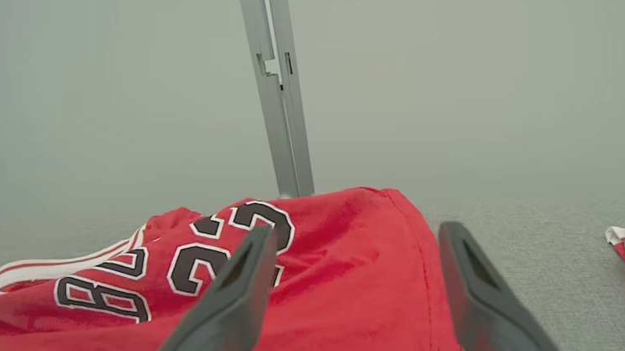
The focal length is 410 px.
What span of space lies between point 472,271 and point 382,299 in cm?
21.2

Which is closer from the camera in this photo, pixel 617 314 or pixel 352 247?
pixel 617 314

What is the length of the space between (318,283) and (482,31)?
1.656ft

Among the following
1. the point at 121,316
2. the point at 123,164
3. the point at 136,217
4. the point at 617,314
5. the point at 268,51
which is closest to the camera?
the point at 617,314

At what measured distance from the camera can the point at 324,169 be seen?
77.3 cm

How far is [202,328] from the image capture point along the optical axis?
0.252 ft

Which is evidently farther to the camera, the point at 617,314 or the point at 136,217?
the point at 136,217

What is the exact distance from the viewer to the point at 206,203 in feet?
2.787

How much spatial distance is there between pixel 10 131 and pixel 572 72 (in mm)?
1059

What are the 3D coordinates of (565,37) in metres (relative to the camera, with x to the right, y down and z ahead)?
(0.383, -0.209, 0.604)

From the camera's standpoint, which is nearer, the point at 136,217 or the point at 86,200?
the point at 136,217

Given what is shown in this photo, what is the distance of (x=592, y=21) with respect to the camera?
58.8cm

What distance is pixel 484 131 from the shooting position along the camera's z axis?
26.86 inches

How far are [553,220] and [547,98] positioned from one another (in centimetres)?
35.0

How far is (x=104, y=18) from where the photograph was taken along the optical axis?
743 millimetres

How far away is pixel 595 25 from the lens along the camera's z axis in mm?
589

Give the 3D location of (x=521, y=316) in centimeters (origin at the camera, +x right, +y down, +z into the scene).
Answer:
(3.9, 2.6, 7.3)

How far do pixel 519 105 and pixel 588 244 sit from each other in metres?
0.386

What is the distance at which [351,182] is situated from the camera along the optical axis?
0.768 metres

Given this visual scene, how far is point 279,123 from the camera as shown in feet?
2.482

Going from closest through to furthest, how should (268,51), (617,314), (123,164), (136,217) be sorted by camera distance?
(617,314)
(136,217)
(268,51)
(123,164)

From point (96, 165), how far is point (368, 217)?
0.681 meters

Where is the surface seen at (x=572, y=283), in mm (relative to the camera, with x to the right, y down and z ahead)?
(191, 79, 283)
